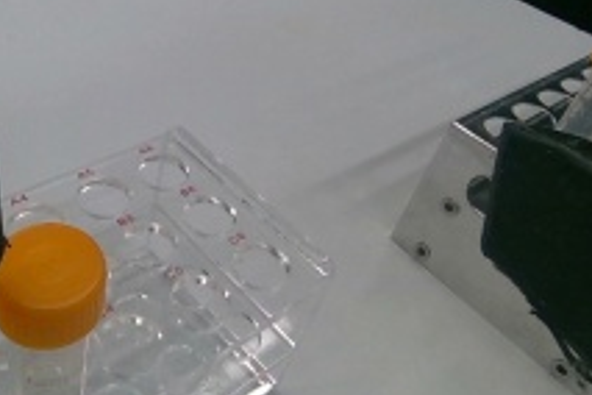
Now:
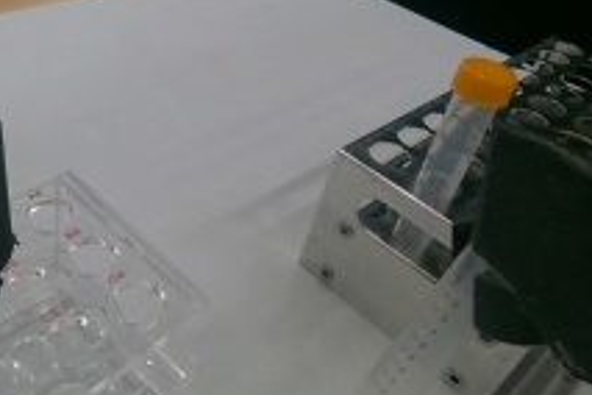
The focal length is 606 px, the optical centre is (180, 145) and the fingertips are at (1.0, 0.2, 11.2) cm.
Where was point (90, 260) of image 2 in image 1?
[206, 219]
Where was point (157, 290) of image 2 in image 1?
[278, 254]
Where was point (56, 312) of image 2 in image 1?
[179, 269]
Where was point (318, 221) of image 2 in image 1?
[418, 196]
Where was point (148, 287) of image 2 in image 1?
[269, 251]
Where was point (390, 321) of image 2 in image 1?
[489, 304]
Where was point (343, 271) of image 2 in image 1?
[441, 249]
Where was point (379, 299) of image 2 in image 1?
[480, 280]
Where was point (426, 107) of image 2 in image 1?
[540, 83]
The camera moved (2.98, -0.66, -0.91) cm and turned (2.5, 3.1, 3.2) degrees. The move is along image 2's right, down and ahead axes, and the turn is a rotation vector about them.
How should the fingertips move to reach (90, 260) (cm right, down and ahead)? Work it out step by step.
In image 1: (206, 219)
Lens distortion: small
Without the rotation = (206, 219) rotated by (-2.5, -3.1, -3.2) degrees = (178, 245)
Disparity in x = 178 - 90 = 88 px
Pixels from centre = 178 - 180 = -2 px
Depth = (focal length × move right - pixels from centre × move ahead) / disparity = (606 × 2.98 - (-2) × (-0.91)) / 88 = (1805.88 - 1.82) / 88 = 1804.06 / 88 = 20.5 cm
Right of the camera = (x - centre x) × depth / focal length = (90 - 180) × 20.5 / 606 = -3.0 cm
Down from the camera = (y - centre y) × depth / focal length = (260 - 145) × 20.5 / 606 = 3.9 cm
From the fingertips = (right, down, depth) - fingertips = (-3.0, 3.9, 20.5) - (1.0, 0.2, 11.2) = (-4.0, 3.7, 9.3) cm
Would closing now pinch that exact spot? no
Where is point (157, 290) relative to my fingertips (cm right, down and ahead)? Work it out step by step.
In image 1: (278, 254)
Lens distortion: small
Without the rotation = (278, 254) rotated by (-2.5, -3.1, -3.2) degrees = (252, 276)
Disparity in x = 252 - 157 = 95 px
Pixels from centre = 252 - 180 = 72 px
Depth = (focal length × move right - pixels from centre × move ahead) / disparity = (606 × 2.98 - 72 × (-0.91)) / 95 = (1805.88 - (-65.52)) / 95 = 1871.4 / 95 = 19.7 cm
Right of the camera = (x - centre x) × depth / focal length = (157 - 180) × 19.7 / 606 = -0.7 cm
Down from the camera = (y - centre y) × depth / focal length = (290 - 145) × 19.7 / 606 = 4.7 cm
From the fingertips = (right, down, depth) - fingertips = (-0.7, 4.7, 19.7) - (1.0, 0.2, 11.2) = (-1.7, 4.5, 8.5) cm
Would closing now pinch that exact spot? no
